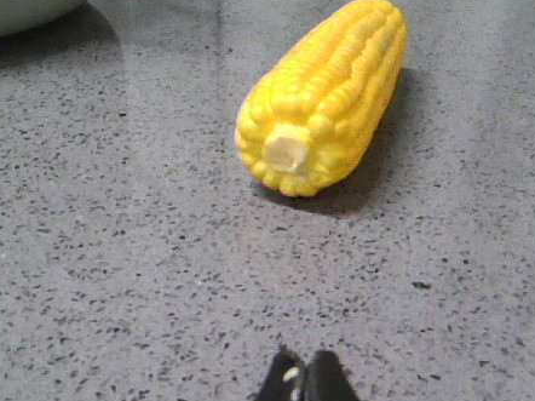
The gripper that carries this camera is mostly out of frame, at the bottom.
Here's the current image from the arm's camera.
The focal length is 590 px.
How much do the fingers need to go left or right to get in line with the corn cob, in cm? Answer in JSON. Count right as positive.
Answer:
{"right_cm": 0.7}
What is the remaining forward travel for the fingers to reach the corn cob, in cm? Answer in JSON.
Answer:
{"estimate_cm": 11.1}
